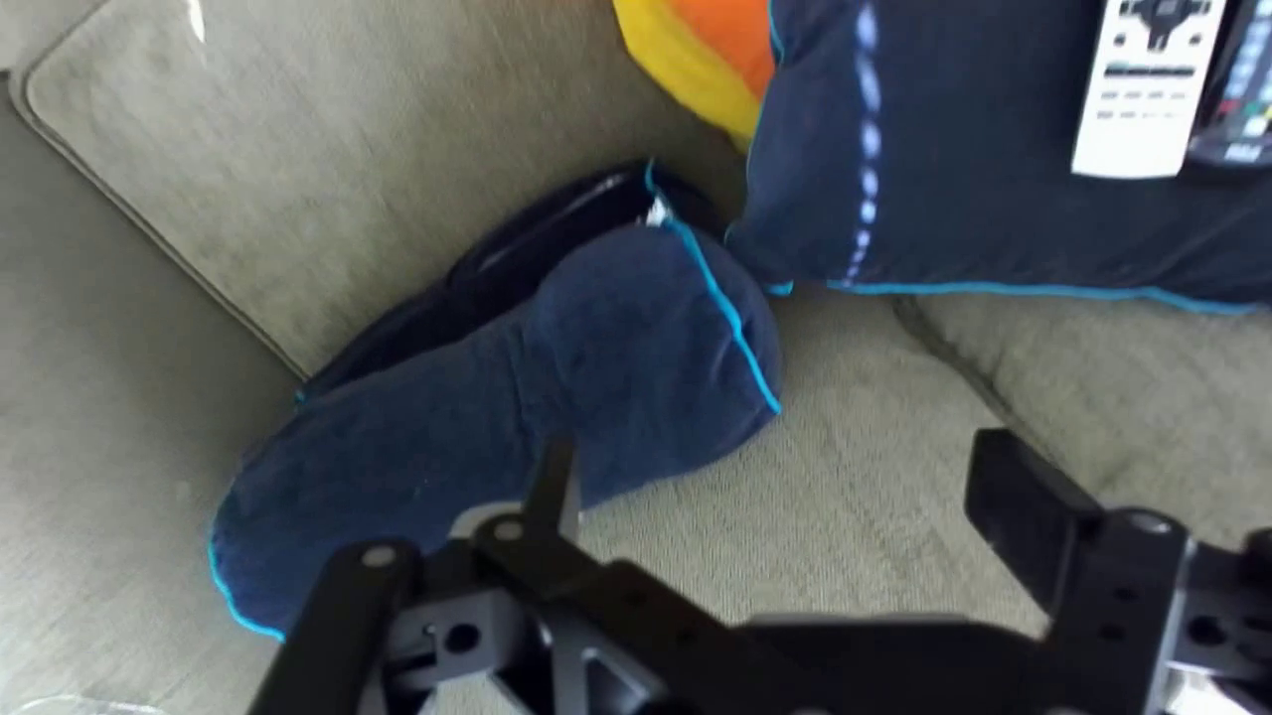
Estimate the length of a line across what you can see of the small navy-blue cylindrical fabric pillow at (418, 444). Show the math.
Physical size ≈ 40.8 cm
Edges: (214, 527), (767, 304)
Size in pixels = √((767 - 214)² + (527 - 304)²) = 596 px
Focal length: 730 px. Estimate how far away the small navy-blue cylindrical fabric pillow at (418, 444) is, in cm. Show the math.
Distance = focal length × physical size / size in pixels = 730 × 40.8 / 596 = 50.0 cm
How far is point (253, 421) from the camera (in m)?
0.693
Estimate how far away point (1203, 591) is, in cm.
11.0
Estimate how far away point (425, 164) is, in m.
0.676
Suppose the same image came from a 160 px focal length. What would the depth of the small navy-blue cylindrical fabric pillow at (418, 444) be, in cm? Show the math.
Distance = focal length × physical size / size in pixels = 160 × 40.8 / 596 = 11.0 cm
